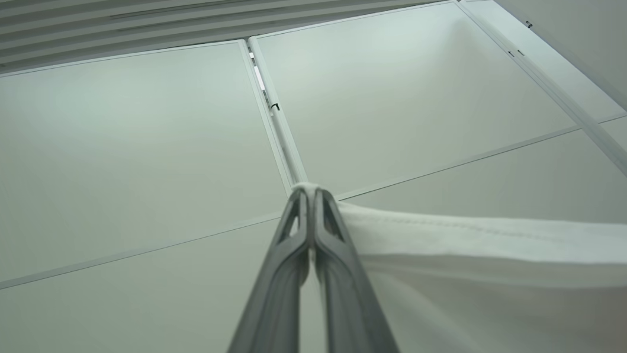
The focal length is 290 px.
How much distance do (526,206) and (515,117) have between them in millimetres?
289

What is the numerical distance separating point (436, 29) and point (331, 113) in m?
0.548

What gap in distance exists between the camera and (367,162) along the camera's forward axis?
756 millimetres

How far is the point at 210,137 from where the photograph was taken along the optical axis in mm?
787

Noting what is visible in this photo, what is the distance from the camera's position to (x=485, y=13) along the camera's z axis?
1.059 meters

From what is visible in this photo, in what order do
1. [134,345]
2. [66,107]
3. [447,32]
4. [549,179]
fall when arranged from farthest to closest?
1. [447,32]
2. [66,107]
3. [549,179]
4. [134,345]

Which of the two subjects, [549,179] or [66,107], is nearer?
[549,179]

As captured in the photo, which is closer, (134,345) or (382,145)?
(134,345)

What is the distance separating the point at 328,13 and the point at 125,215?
94.0 cm

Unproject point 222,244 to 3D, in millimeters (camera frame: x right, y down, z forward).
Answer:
(-201, 153, 651)

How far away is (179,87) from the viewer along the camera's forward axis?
869 millimetres

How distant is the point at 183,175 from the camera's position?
0.729 m

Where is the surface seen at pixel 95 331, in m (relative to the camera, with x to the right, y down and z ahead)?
(-0.430, 0.306, 0.558)

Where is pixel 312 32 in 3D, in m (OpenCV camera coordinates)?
(0.000, -0.491, 0.993)

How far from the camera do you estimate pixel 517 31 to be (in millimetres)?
1017

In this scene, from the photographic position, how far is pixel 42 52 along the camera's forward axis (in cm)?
93.2

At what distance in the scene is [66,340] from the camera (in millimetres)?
546

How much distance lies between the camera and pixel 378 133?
0.801 meters

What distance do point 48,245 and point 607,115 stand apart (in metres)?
1.559

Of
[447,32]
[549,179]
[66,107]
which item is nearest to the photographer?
[549,179]

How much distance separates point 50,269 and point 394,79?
1.005 m

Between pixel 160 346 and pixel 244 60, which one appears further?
pixel 244 60

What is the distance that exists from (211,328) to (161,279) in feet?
0.490
